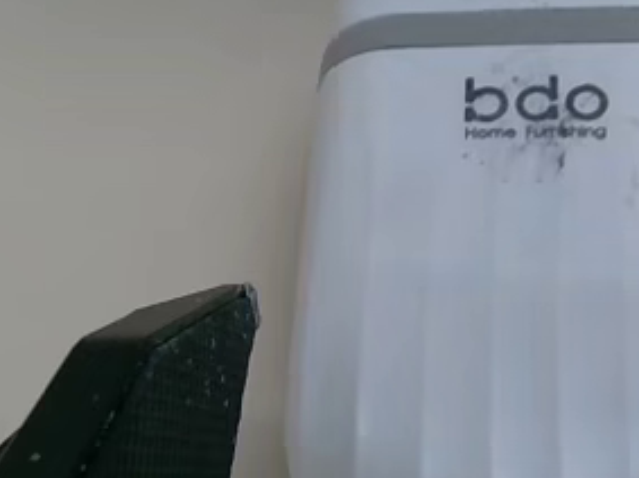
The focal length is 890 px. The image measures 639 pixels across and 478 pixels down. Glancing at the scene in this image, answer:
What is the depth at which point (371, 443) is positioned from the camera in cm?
10.3

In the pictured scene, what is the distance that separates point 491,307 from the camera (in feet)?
0.347

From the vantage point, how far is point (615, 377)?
0.099m

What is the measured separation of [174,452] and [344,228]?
44 mm

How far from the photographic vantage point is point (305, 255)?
11.9 centimetres

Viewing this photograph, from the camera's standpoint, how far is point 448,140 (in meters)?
0.118

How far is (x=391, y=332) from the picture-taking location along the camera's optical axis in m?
0.108

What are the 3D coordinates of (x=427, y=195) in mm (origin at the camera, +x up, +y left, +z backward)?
(6, -14, -115)

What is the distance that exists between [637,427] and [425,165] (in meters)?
0.043

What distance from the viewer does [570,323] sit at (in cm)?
10.3

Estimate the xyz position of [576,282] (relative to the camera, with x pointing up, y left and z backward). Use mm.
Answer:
(-5, -31, -105)

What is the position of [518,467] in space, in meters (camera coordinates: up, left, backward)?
(-0.026, -0.022, -0.097)

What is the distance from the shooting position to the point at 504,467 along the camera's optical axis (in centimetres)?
9.8

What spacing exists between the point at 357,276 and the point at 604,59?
0.046 meters

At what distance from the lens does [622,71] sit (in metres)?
0.119

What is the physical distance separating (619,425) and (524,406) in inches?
0.44
